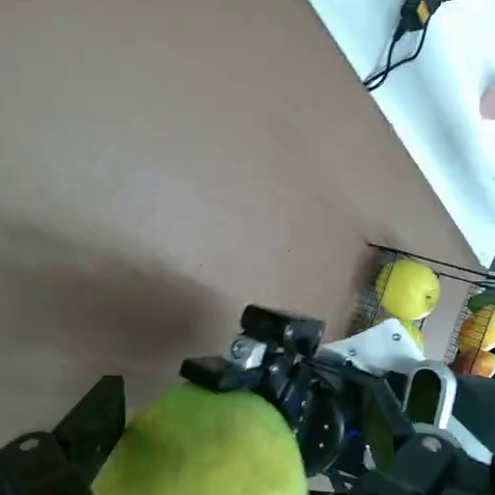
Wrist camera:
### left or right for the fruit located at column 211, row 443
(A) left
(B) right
(A) left

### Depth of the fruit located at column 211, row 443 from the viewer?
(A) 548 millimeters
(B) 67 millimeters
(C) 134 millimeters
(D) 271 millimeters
(C) 134 millimeters

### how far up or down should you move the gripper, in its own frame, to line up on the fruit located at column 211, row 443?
down 11 millimeters

